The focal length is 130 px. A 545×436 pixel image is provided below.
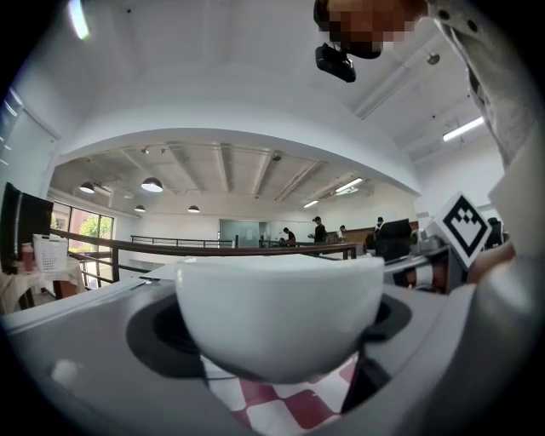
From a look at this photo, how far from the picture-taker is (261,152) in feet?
10.416

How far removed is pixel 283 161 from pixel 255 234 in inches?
126.70

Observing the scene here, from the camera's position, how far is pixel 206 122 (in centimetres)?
109.4

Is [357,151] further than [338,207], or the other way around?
[338,207]

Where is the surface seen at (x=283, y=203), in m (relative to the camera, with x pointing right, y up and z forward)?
(0.446, 0.644, 5.627)

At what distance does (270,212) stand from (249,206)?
0.953 meters

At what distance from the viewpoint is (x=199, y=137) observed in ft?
3.848

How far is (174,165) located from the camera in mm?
3396

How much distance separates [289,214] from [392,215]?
12.656ft

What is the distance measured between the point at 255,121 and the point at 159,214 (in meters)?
5.441

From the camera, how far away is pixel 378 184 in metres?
3.948

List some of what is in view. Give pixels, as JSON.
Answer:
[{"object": "white round ceramic bowl", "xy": [278, 312]}]

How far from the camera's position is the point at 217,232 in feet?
16.188

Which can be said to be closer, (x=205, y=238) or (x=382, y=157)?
(x=382, y=157)

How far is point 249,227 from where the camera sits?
5492mm

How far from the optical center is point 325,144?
58.43 inches

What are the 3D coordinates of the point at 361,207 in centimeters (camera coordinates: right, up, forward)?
(348.3, 40.6, 447.7)

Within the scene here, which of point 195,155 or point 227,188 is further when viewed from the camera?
point 227,188
